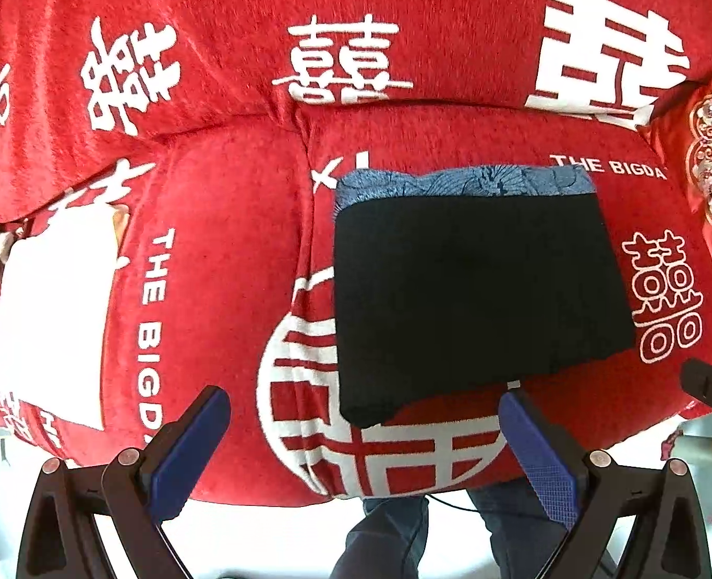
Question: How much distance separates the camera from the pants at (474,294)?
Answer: 24.3 cm

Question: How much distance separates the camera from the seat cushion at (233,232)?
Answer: 37.8 cm

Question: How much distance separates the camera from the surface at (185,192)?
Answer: 40.5 cm

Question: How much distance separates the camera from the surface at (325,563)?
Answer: 64.2 cm

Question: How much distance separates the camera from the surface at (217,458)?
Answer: 29.8 cm

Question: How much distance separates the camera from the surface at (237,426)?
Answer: 30.5 cm

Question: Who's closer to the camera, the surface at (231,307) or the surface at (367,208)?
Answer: The surface at (367,208)

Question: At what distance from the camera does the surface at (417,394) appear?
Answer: 23.1 cm

